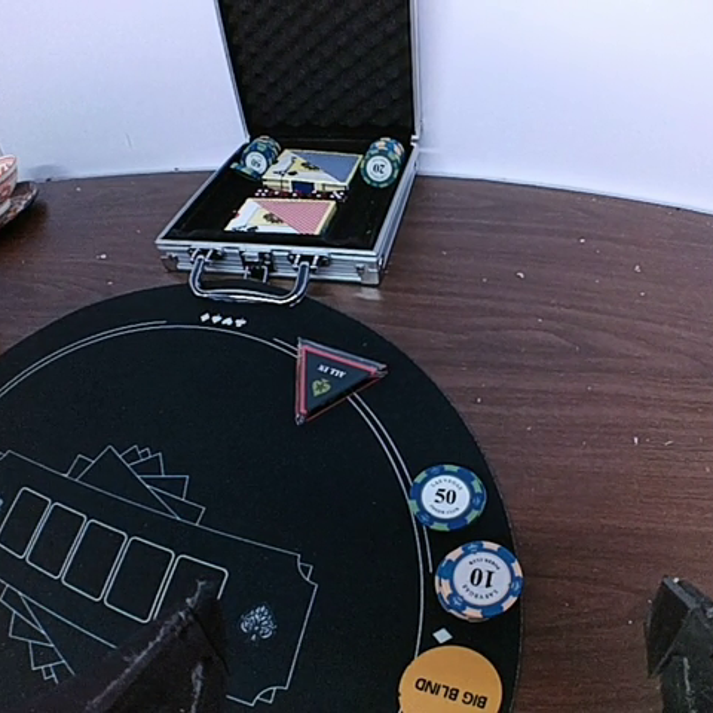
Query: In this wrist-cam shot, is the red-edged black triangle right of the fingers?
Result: no
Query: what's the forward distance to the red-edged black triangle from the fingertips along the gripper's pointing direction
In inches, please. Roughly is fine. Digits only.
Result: 9
